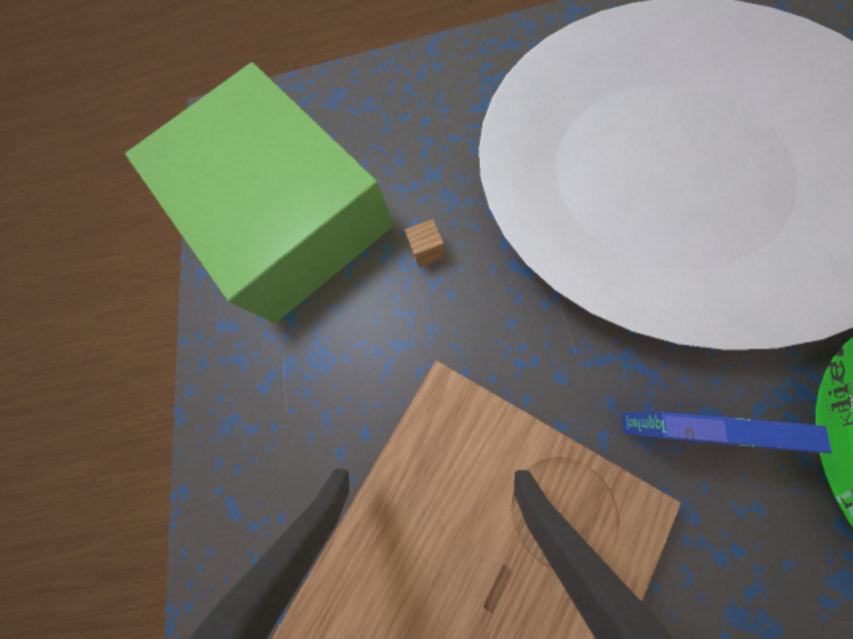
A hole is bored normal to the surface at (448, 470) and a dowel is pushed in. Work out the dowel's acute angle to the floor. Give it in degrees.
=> 90
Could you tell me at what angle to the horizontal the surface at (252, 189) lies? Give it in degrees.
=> 0
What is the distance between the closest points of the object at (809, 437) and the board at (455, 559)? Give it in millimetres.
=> 19
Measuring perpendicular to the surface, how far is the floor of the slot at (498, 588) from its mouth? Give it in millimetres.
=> 4
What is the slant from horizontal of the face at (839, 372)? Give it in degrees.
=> 26
